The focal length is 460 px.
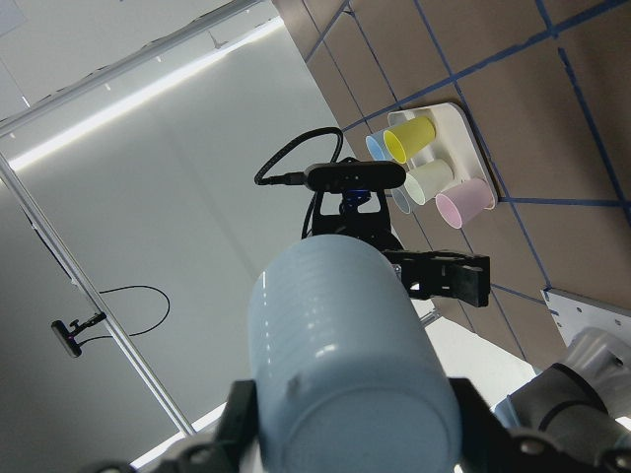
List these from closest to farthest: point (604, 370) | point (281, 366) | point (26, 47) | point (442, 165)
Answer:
1. point (281, 366)
2. point (604, 370)
3. point (442, 165)
4. point (26, 47)

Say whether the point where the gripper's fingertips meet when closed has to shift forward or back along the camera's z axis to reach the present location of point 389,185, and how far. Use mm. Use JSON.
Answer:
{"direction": "forward", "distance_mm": 255}

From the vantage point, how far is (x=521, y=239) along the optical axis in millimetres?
862

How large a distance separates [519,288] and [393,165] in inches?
26.95

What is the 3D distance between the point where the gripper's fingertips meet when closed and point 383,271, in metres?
0.047

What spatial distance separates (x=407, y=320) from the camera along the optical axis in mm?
144

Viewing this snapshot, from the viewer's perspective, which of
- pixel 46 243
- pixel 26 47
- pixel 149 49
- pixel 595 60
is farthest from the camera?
pixel 26 47

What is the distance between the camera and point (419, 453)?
0.126 metres

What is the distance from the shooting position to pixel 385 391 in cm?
12.0

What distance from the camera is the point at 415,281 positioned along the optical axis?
0.350 meters

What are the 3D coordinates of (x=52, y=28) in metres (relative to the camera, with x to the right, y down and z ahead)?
(-0.945, -0.745, 1.625)

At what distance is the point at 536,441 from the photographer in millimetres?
109

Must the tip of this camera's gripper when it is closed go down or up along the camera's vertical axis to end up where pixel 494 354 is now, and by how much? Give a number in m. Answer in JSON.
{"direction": "down", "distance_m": 0.399}

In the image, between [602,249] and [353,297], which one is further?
[602,249]

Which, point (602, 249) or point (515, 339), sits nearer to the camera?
point (602, 249)

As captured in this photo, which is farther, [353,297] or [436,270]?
[436,270]

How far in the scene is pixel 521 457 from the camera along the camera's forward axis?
104 mm

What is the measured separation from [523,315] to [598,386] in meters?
0.314

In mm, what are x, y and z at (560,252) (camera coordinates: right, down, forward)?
(411, 27, 775)

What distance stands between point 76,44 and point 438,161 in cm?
142.6

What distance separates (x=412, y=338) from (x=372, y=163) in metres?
0.299

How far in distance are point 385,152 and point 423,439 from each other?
93.1 cm

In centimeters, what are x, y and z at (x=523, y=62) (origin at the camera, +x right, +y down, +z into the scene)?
(27.6, -23.4, 61.5)

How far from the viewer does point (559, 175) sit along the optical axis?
673mm

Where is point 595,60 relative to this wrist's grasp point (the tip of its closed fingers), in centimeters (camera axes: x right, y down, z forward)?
(30.1, -25.6, 35.3)

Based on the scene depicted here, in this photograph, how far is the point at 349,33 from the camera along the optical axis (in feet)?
3.397

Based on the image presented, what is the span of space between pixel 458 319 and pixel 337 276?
4.589 feet
